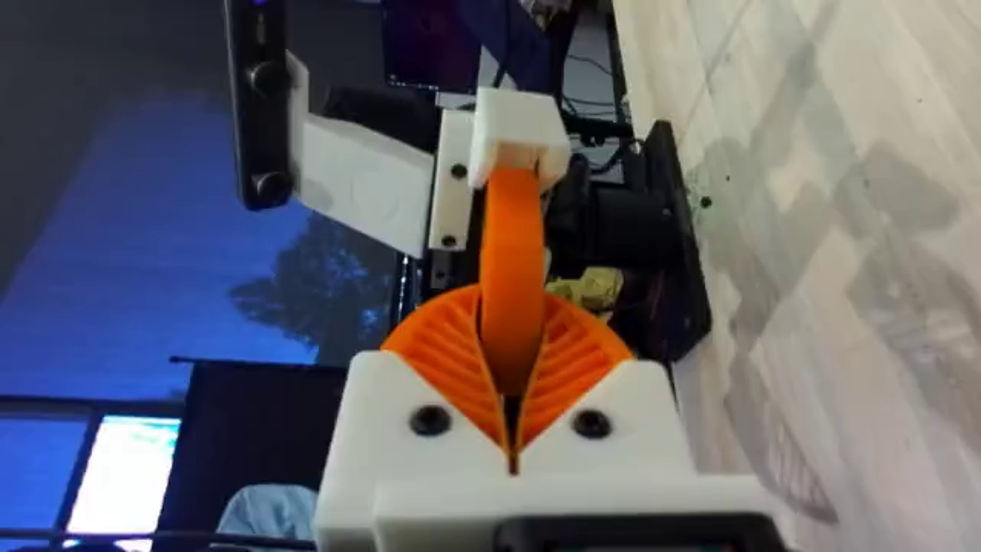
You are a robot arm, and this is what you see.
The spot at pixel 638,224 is 4.2 cm above the tabletop.
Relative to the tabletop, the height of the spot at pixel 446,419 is 18.8 cm.
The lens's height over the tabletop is 19.5 cm.
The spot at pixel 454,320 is 18.7 cm above the tabletop.
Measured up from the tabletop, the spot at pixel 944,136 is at 0.0 cm.
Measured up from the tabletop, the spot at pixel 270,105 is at 28.8 cm.
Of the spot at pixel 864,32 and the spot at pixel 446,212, the spot at pixel 864,32 is lower.
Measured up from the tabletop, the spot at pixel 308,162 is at 26.8 cm.
